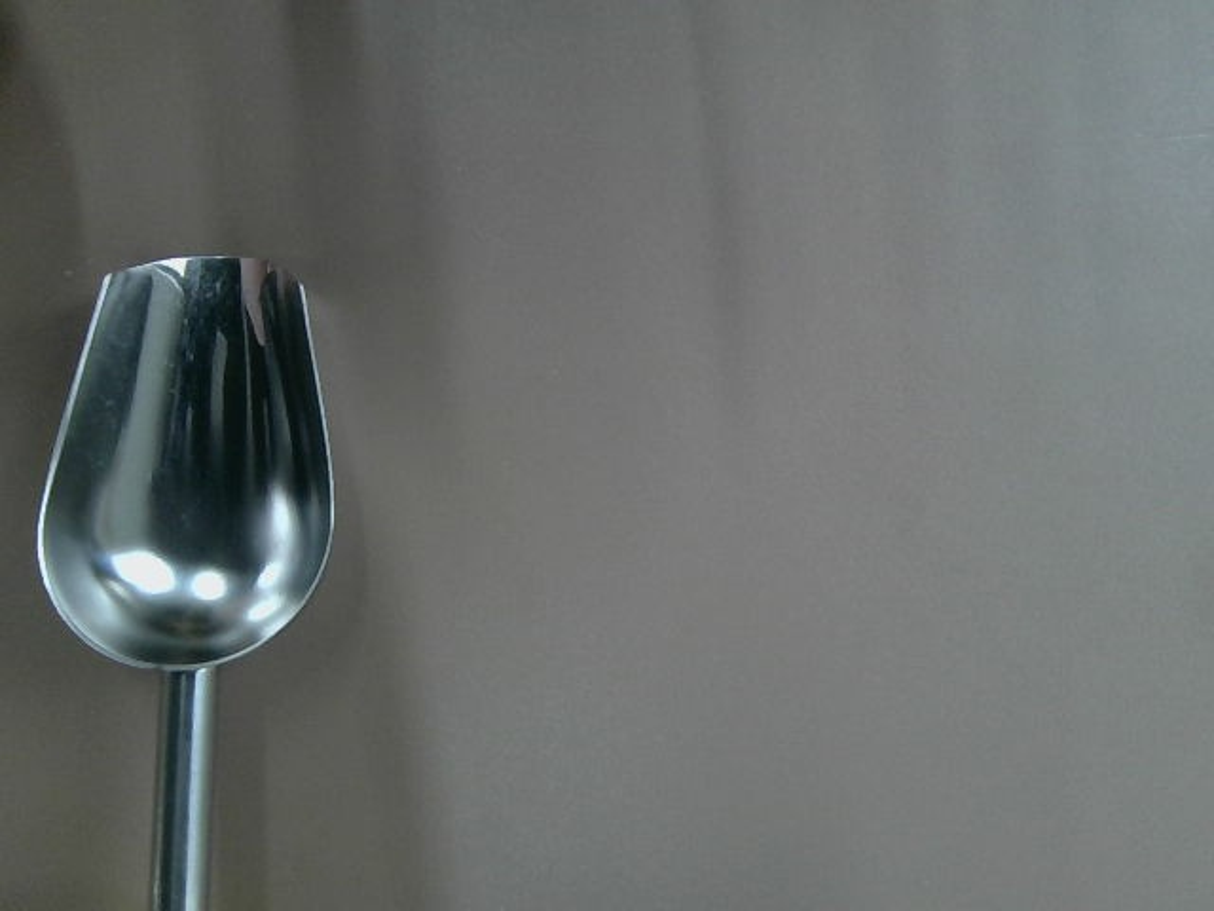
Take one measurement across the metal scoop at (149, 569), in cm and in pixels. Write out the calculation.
Actual size ≈ 9.0 cm
Opposite edges: (36, 535), (296, 613)
Size in pixels = √((296 - 36)² + (613 - 535)²) = 271 px
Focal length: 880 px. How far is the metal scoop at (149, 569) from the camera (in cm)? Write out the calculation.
Depth = focal length · actual size / size in pixels = 880 · 9.0 / 271 = 29.2 cm
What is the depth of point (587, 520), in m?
0.346
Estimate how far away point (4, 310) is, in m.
0.325
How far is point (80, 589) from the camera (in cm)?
29.4
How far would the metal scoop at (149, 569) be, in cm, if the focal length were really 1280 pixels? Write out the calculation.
Depth = focal length · actual size / size in pixels = 1280 · 9.0 / 271 = 42.5 cm
